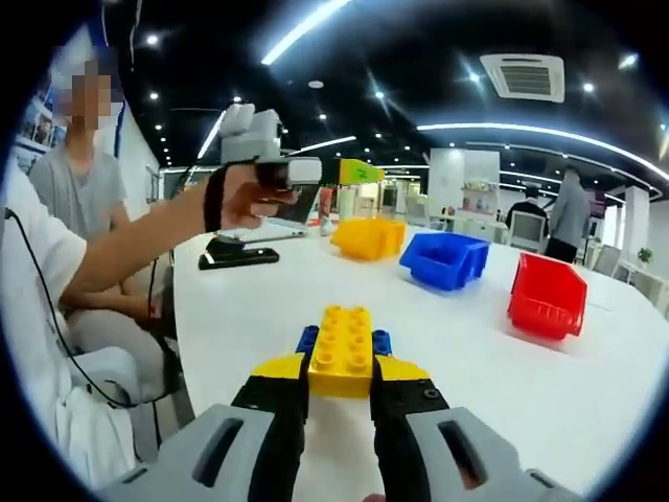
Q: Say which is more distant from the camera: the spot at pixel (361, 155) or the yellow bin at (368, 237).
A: The spot at pixel (361, 155).
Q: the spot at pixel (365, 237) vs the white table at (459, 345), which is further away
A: The spot at pixel (365, 237).
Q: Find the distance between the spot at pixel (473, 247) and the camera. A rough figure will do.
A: 0.32 meters.
